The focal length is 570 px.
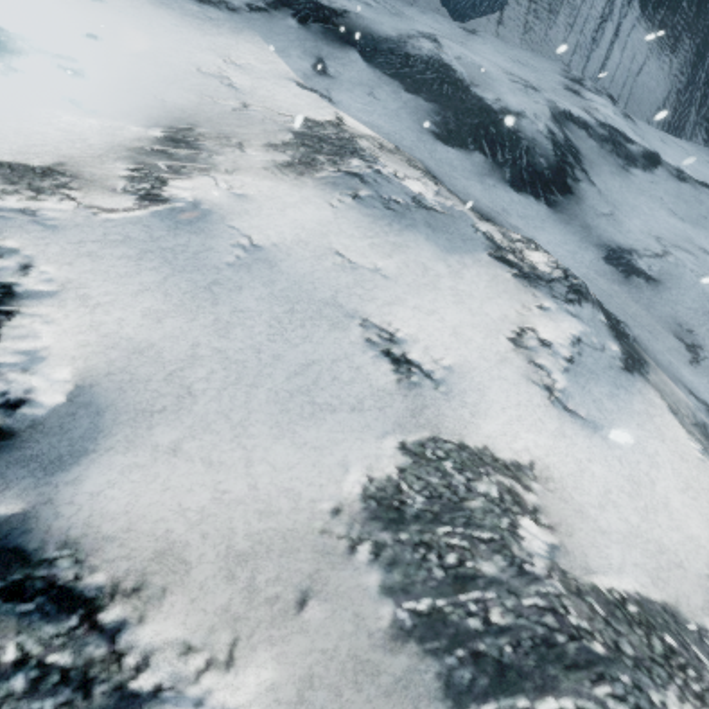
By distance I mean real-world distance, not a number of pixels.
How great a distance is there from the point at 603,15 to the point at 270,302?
13.9 metres

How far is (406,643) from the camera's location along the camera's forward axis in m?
1.74

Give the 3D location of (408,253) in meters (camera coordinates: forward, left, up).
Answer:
(3.82, -0.35, 0.65)

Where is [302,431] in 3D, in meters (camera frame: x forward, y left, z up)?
(2.40, 0.22, -0.33)

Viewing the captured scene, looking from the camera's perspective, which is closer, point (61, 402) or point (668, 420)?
point (61, 402)

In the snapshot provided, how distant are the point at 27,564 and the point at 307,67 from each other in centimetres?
639

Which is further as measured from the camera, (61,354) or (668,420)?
(668,420)

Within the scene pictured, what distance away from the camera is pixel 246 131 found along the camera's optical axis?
475 cm

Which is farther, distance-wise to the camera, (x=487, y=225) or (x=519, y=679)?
(x=487, y=225)

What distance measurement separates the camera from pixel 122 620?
5.24 ft

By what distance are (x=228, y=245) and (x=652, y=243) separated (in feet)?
19.0

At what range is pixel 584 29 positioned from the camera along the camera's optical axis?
12979 mm

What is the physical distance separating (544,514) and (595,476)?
1.72 feet

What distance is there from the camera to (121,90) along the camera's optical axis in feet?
15.7

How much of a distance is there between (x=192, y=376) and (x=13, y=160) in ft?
6.50

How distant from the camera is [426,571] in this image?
196 centimetres

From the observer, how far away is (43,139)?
3743mm

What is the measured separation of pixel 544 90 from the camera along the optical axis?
31.8 ft

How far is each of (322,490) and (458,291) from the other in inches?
75.6

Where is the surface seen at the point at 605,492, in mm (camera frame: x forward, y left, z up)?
(2649, -1157, -645)

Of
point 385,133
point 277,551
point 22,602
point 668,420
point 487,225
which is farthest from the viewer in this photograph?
point 385,133

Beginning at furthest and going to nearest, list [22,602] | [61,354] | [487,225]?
[487,225] → [61,354] → [22,602]

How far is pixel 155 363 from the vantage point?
2417 millimetres
